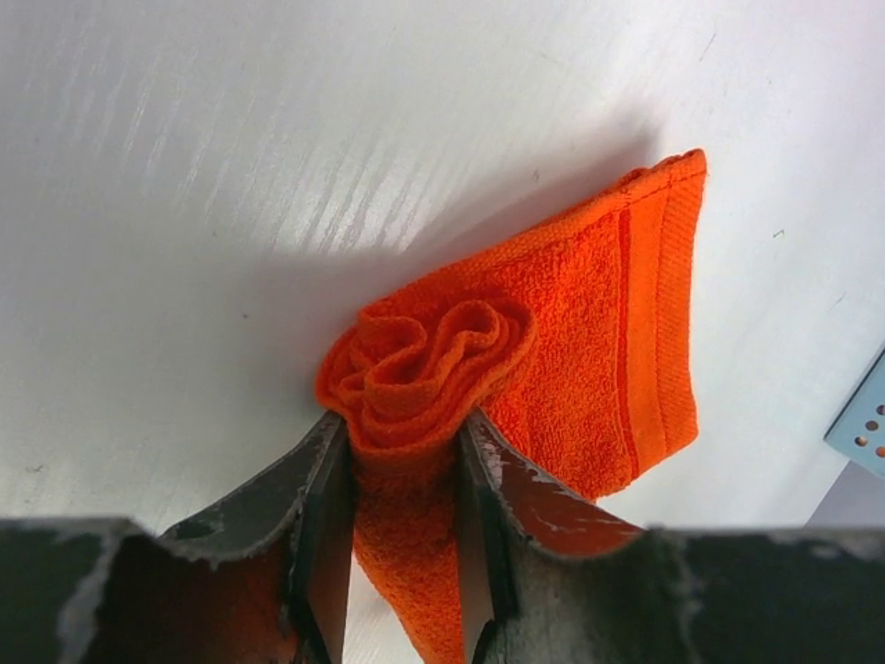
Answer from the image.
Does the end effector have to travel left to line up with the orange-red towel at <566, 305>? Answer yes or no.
no
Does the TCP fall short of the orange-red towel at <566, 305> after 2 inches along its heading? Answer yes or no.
no
